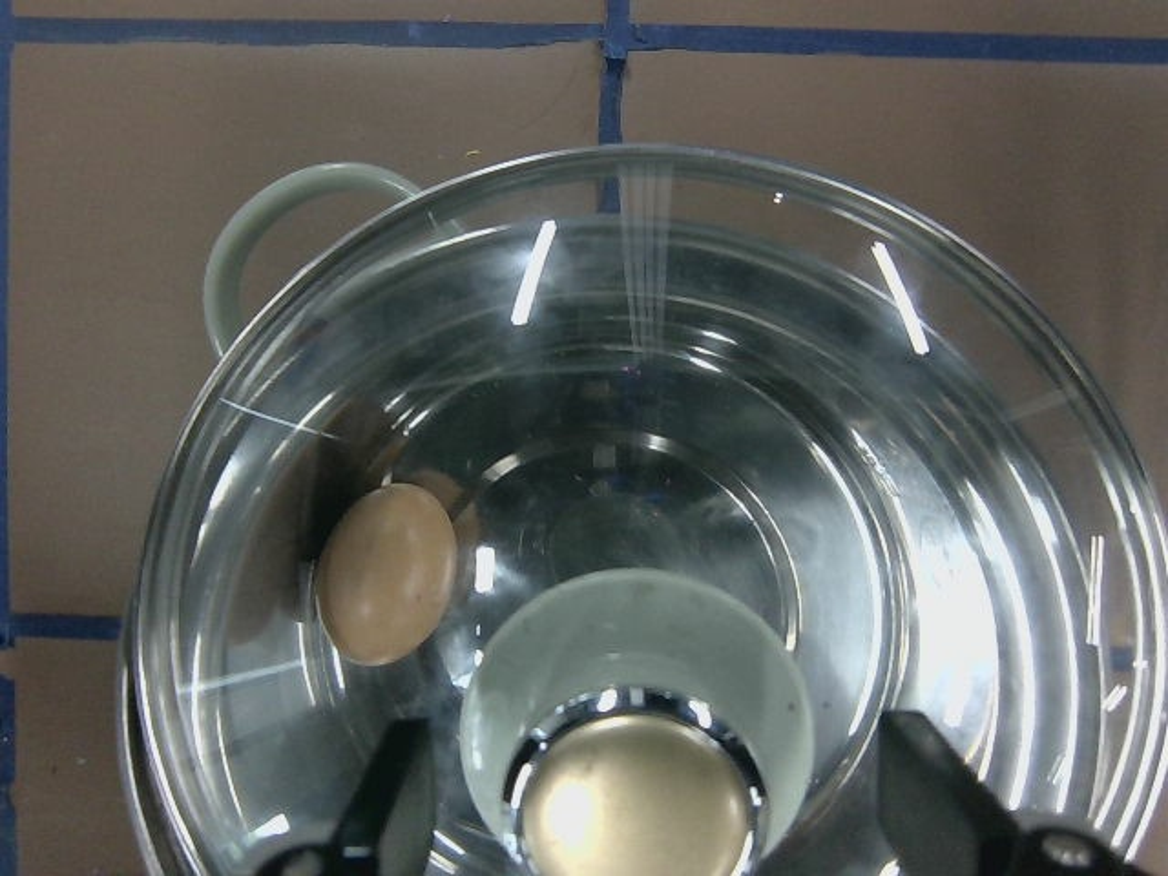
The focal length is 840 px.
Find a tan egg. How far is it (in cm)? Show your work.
Pixel: (387, 575)
Endpoints: (341, 654), (433, 494)
Apparent size = √((433 - 341)² + (654 - 494)²) = 185 px
True size ≈ 5.6 cm
Distance = focal length · true size / apparent size = 840 · 5.6 / 185 = 25.4 cm
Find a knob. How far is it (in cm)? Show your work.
Pixel: (630, 803)
Endpoints: (524, 794), (750, 794)
Apparent size = 750 - 524 = 226 px
True size ≈ 4.1 cm
Distance = focal length · true size / apparent size = 840 · 4.1 / 226 = 15.2 cm
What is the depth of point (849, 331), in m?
0.210
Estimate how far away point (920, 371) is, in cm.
20.7
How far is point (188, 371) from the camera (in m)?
0.335
